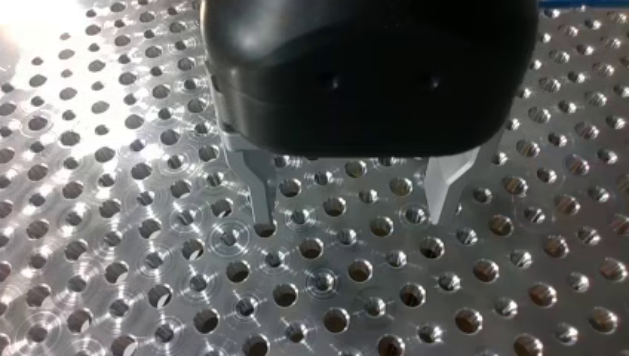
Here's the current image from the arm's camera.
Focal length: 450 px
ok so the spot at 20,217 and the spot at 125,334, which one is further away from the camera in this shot spot at 20,217
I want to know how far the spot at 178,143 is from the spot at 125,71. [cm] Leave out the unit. 5.6
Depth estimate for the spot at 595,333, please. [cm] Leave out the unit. 15.2
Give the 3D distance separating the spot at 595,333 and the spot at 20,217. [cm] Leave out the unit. 21.9
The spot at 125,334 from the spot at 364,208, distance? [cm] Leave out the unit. 9.8
